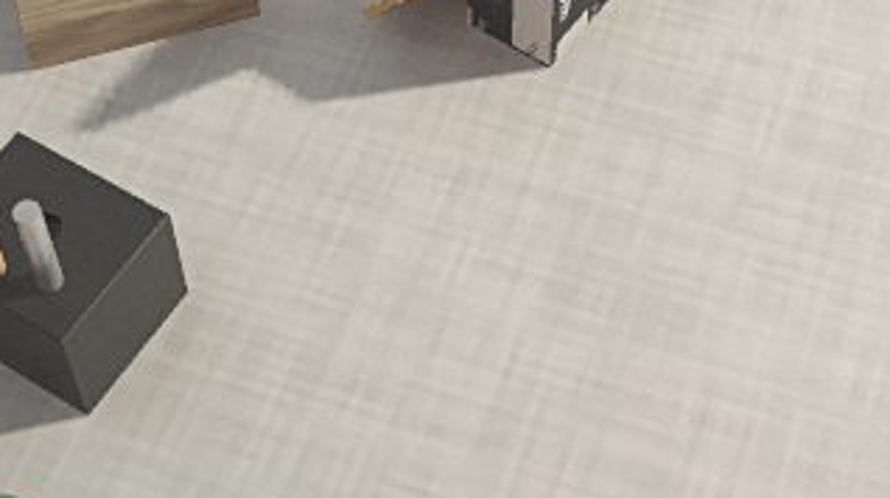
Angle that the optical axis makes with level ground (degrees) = 58
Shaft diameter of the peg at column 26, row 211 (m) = 0.008
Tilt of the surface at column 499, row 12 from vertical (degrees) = 0
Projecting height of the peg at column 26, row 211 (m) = 0.038
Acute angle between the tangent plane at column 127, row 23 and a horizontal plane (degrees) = 89
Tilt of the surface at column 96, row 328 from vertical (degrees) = 1
